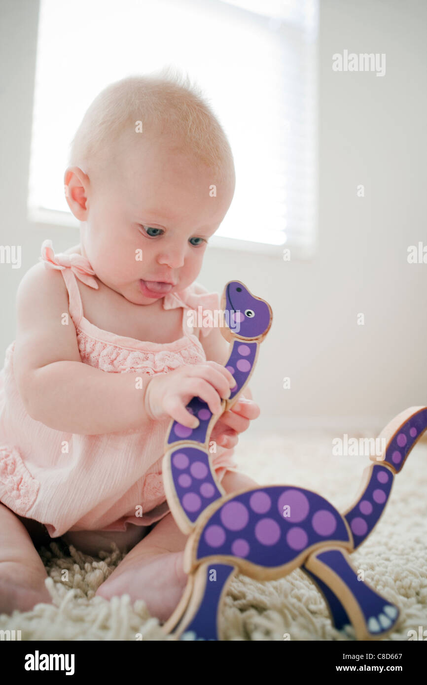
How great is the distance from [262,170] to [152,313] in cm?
139

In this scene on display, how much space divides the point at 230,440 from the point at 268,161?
1.53 m

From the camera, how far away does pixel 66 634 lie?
1.30 ft

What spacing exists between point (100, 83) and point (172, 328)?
3.84 ft

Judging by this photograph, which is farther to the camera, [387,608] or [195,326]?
[195,326]

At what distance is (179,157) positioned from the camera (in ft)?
1.81

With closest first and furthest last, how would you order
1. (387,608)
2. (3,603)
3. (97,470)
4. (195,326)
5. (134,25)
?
(387,608), (3,603), (97,470), (195,326), (134,25)

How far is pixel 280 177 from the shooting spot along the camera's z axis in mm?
1911

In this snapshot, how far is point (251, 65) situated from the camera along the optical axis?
1.85 meters

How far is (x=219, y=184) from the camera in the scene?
583 mm

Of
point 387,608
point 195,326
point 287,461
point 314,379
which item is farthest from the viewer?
point 314,379

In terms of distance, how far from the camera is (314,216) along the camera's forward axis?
1968mm

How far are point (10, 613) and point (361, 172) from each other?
76.5 inches

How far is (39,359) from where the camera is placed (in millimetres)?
542

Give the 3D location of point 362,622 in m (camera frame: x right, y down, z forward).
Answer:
(0.11, 0.20, 0.36)

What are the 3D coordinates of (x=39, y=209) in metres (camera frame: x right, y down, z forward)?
(-0.50, -0.38, 1.43)

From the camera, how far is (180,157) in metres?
0.55

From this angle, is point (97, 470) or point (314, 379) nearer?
point (97, 470)

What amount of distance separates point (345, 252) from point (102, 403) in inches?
65.4

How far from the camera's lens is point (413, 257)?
204 centimetres

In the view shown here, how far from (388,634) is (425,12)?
2304 millimetres

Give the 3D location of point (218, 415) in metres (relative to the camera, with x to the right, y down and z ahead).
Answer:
(0.00, 0.07, 0.44)

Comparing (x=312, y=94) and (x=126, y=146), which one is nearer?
(x=126, y=146)
